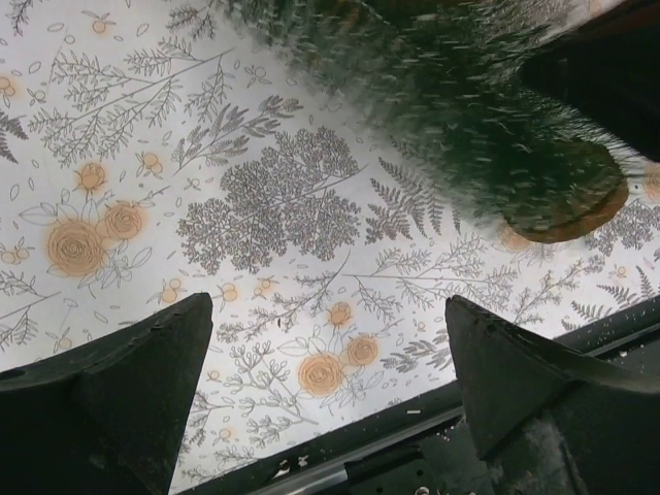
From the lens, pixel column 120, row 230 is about 308mm away.
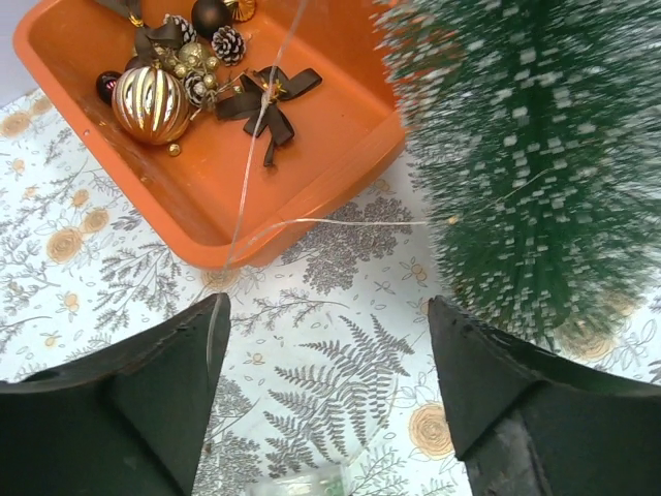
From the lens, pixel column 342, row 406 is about 333mm away.
